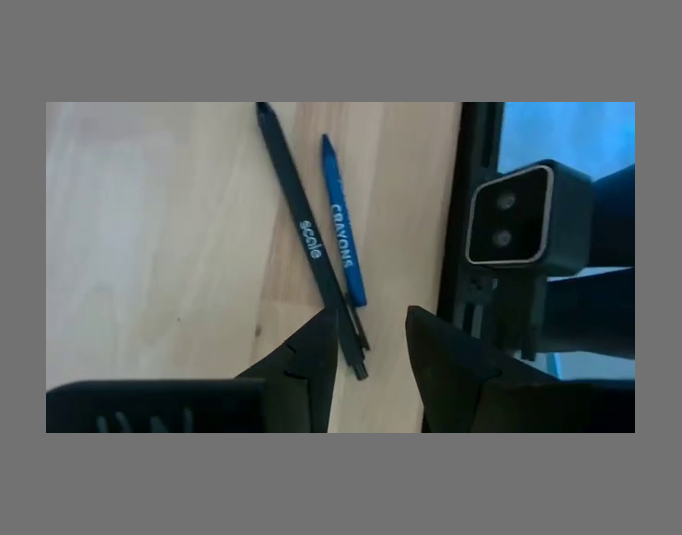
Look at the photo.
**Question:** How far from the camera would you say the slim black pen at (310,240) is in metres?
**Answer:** 0.141 metres

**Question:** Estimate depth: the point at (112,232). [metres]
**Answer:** 0.125 metres

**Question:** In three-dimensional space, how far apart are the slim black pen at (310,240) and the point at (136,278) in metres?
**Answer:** 0.077 metres

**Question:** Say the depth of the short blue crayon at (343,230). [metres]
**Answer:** 0.146 metres

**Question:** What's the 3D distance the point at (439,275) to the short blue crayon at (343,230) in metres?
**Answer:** 0.063 metres

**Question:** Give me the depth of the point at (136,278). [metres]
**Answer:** 0.126 metres

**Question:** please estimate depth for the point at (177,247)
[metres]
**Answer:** 0.131 metres

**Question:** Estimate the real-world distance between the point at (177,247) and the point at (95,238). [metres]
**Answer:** 0.031 metres

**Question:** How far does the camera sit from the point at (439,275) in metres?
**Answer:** 0.169 metres

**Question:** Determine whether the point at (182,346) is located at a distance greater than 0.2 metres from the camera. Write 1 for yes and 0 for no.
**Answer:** 0

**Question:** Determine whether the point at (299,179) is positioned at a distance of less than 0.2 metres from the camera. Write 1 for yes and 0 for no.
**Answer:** 1

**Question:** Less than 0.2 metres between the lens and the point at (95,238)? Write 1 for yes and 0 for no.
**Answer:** 1

